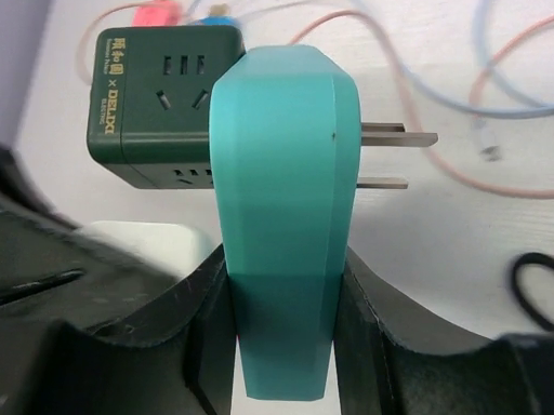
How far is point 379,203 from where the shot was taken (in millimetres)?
305

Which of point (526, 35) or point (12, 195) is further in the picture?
point (526, 35)

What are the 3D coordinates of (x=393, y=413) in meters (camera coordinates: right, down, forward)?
(0.017, 0.031, 0.063)

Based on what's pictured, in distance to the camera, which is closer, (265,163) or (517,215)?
(265,163)

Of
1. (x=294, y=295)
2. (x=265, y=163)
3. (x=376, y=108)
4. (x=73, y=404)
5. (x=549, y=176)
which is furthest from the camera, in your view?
(x=376, y=108)

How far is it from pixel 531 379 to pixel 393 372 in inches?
1.21

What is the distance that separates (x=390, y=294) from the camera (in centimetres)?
9.6

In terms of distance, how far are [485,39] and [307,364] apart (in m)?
0.25

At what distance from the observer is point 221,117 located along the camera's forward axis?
89 millimetres

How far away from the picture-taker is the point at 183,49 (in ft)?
0.52

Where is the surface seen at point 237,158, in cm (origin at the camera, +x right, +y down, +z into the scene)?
(-0.8, -1.0, 9.0)

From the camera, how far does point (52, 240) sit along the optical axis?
0.16m

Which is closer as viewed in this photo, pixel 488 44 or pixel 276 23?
pixel 488 44

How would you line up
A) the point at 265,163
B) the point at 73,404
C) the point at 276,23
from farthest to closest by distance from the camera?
the point at 276,23, the point at 265,163, the point at 73,404

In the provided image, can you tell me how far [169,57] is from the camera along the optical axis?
16.0cm

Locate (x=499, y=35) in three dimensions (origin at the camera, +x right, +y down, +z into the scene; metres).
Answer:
(0.148, -0.115, 0.275)

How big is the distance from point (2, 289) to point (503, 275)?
0.25 metres

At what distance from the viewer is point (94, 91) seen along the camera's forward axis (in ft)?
0.52

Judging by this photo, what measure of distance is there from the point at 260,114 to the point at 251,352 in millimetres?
82

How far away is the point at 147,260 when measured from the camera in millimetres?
161

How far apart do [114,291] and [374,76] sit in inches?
9.97

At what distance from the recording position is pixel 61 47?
0.64m

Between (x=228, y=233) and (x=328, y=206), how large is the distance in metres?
0.03
